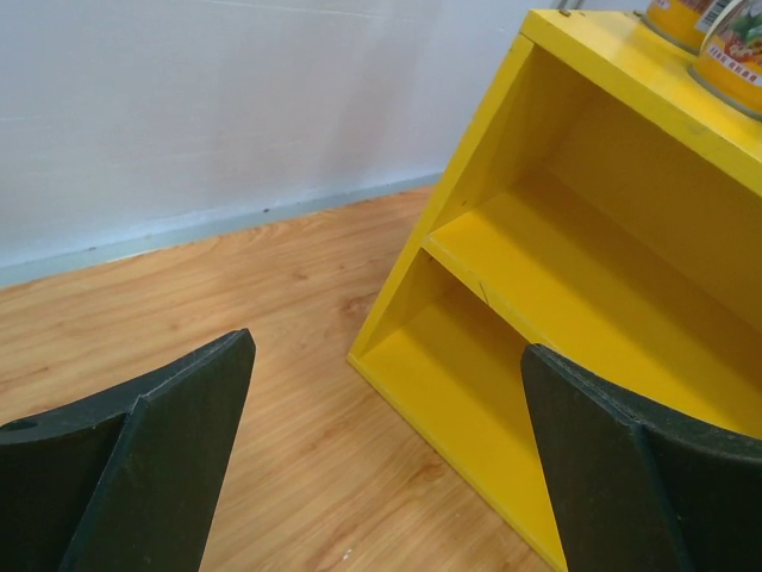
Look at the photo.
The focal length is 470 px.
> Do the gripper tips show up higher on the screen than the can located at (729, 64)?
no
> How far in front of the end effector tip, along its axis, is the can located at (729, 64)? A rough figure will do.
20 centimetres
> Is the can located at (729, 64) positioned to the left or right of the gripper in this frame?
right
